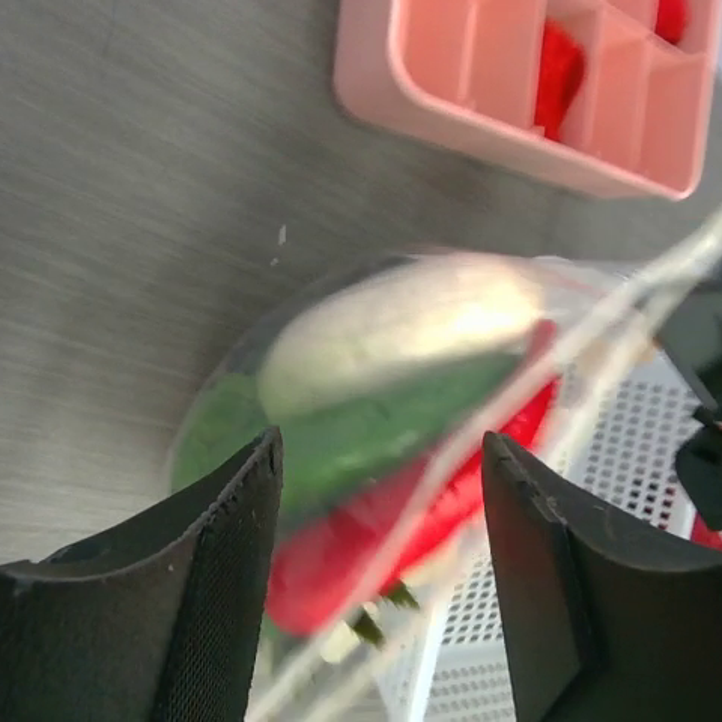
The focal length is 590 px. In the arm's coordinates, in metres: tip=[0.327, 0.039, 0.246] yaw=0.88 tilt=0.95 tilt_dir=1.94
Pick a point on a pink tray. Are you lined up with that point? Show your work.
Pink tray: pixel (438, 71)
Where the gripper would land, going straight down: (165, 367)
Error right in the picture ≈ 0.159 m
Error up in the picture ≈ 0.183 m
Picture right, in the arm's axes = (cos(yaw), sin(yaw)) = (cos(0.88), sin(0.88)) = (0.637, 0.771)
Picture up, in the arm's axes = (-sin(yaw), cos(yaw)) = (-0.771, 0.637)
Move = error right × picture right + error up × picture up = 0.159 × (0.637, 0.771) + 0.183 × (-0.771, 0.637) = (-0.040, 0.239) m
New position = tip + move = (0.327, 0.039) + (-0.040, 0.239) = (0.287, 0.278) m
Distance to move = √((-0.040)² + 0.239²) = 0.242 m
Lined up (within 0.02 m)? 0.242 ≥ 0.02, so no
